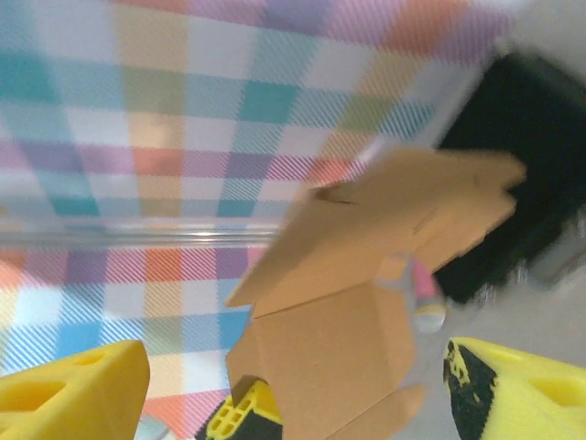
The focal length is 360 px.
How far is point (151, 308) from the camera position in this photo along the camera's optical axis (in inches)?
33.61

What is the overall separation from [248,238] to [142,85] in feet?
1.773

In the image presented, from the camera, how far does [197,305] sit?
88.6 cm

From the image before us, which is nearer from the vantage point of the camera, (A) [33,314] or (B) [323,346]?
(B) [323,346]

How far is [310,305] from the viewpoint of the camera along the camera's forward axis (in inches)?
13.63

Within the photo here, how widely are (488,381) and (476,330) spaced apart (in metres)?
0.550

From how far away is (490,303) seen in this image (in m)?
0.523

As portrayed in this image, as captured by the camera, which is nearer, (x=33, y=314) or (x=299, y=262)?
(x=299, y=262)

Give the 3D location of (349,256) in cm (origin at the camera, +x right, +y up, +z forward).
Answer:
(5.3, -3.0, 31.3)

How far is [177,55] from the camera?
1.577ft

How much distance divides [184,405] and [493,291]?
66.0cm

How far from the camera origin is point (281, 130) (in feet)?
2.122

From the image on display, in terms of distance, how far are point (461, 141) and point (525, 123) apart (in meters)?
0.095

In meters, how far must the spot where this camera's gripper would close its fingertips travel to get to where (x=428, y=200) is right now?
0.210

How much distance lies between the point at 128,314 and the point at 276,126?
55.8cm

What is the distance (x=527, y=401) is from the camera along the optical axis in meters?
0.062

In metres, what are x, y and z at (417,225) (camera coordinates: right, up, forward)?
(0.107, -0.003, 0.296)

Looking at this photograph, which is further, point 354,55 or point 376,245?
point 354,55

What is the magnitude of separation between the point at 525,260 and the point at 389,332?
0.664ft

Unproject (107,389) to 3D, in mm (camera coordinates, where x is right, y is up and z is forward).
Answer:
(-38, -35, 75)

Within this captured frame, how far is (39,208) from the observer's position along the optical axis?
0.754 m

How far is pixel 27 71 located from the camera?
0.471 m

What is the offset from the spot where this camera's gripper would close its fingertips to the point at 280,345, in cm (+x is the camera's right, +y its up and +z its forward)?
(-0.9, -7.9, 23.8)

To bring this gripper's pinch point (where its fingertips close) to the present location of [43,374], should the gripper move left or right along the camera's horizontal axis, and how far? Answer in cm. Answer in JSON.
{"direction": "left", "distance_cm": 5.1}

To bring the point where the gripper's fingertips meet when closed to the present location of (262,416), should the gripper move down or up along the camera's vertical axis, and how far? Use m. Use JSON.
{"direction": "down", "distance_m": 0.129}

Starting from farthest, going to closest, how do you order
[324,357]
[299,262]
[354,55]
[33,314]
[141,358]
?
[33,314], [354,55], [324,357], [299,262], [141,358]

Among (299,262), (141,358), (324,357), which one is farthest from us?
(324,357)
